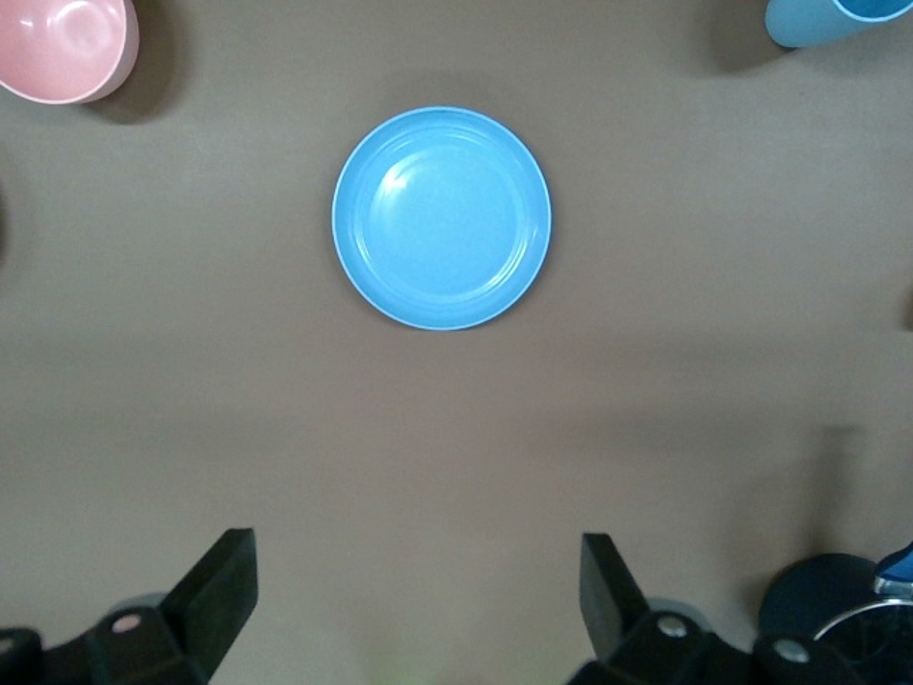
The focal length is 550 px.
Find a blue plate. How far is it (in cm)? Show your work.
Location: (442, 210)
Edges: (441, 107), (441, 328)
Size in pixels = 328 - 107 = 221 px
Actual size ≈ 19.8 cm
Distance = focal length · actual size / size in pixels = 550 · 19.8 / 221 = 49.3 cm
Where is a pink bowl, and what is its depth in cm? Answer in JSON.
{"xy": [67, 50], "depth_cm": 48.4}
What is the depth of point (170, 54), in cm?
49.4
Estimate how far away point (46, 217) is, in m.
0.53
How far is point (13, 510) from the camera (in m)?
0.60
